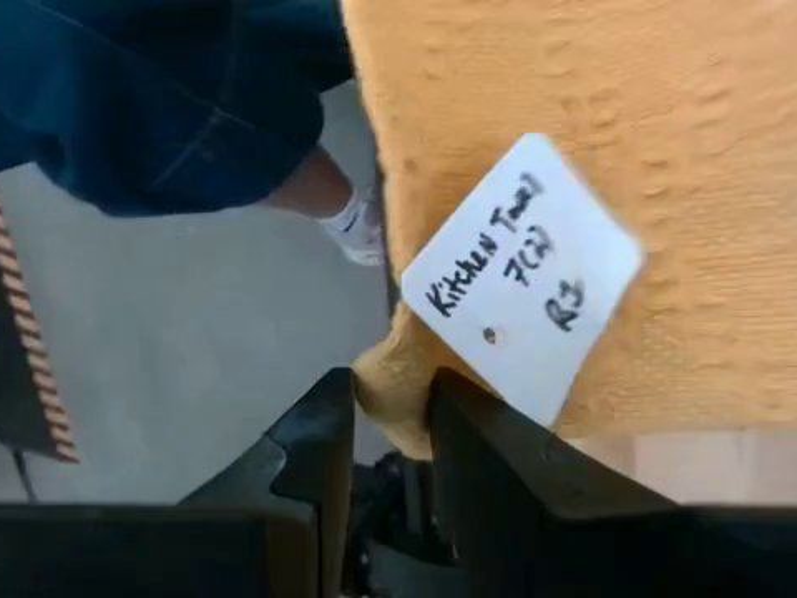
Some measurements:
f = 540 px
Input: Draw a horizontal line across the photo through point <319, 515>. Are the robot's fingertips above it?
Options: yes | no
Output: yes
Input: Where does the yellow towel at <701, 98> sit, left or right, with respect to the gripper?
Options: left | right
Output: right
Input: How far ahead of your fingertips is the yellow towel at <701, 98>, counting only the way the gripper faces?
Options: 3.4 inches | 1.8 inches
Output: 1.8 inches
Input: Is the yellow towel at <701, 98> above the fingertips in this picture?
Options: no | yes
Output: yes
